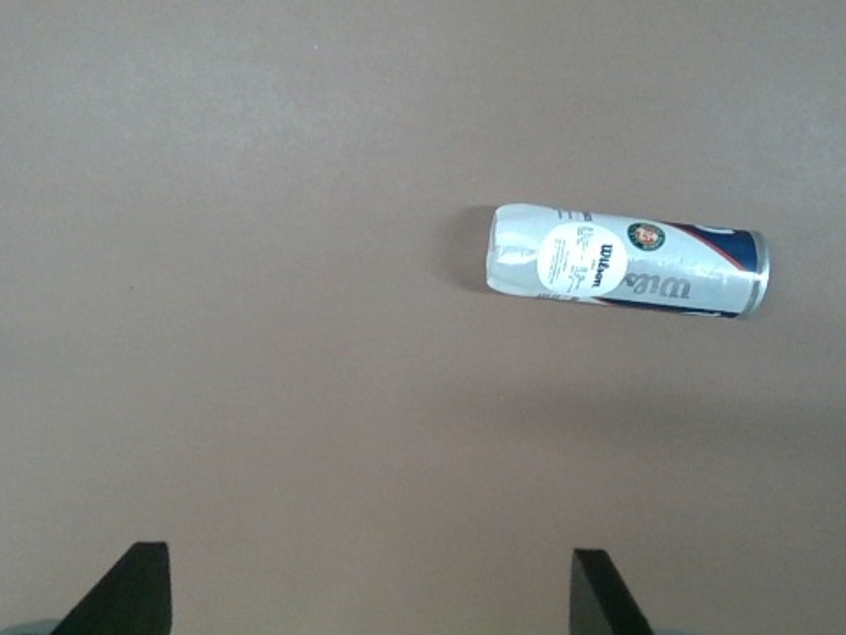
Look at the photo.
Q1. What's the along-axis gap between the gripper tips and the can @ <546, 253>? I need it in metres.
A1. About 0.376 m

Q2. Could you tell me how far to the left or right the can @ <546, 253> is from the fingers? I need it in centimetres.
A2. Right 11.3 cm

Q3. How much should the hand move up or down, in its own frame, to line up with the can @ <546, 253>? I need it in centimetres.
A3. Up 9.0 cm

